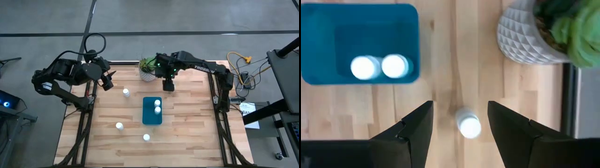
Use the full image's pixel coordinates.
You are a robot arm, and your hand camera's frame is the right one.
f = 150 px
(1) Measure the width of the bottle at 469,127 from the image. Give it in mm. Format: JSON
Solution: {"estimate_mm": 39}
